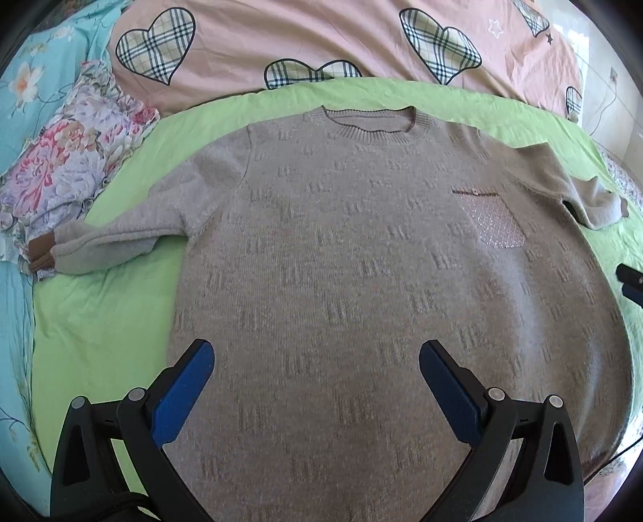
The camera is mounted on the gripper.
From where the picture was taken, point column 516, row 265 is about 19.2 cm away.
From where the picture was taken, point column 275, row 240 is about 22.2 cm away.
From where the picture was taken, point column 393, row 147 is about 29.4 cm away.
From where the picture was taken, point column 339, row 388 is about 14.8 cm away.
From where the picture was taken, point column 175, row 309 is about 18.6 cm away.
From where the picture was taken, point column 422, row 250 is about 20.6 cm away.
